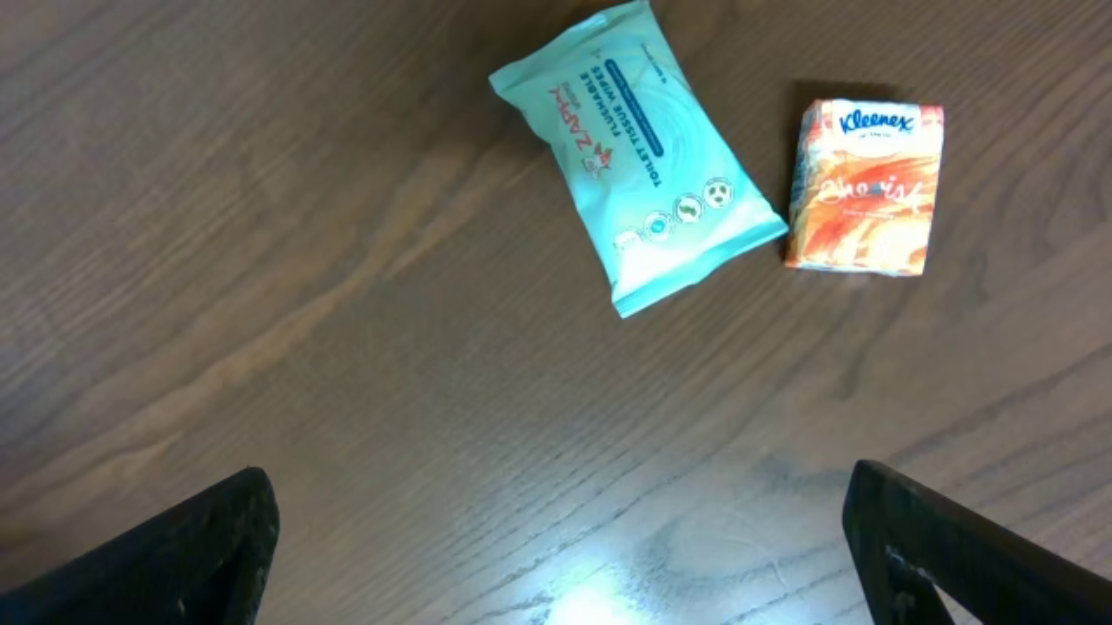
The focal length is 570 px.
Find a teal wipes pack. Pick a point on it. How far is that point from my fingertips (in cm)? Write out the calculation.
Where the fingertips would meet: at (549, 516), depth ≈ 9.5 cm
Teal wipes pack: at (673, 209), depth ≈ 25.1 cm
Ahead = object depth - fingertip depth = 25.1 - 9.5 = 15.6 cm
Right of the fingertips ≈ 5.5 cm
Down from the fingertips ≈ -8.0 cm
Total distance = sqrt(ahead^2 + right^2 + down^2) = sqrt(15.6^2 + 5.5^2 + (-8.0)^2) = 18.4 cm
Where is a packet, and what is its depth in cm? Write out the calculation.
Pixel: (871, 141)
Edges: (858, 269), (873, 103)
Apparent span = sqrt((873 - 858)^2 + (269 - 103)^2) = 167 px
Real span ≈ 7.1 cm
Depth = focal length * real span / apparent span = 570 * 7.1 / 167 = 24.2 cm
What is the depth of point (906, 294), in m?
0.27
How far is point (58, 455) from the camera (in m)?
0.30
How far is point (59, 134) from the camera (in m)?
0.31
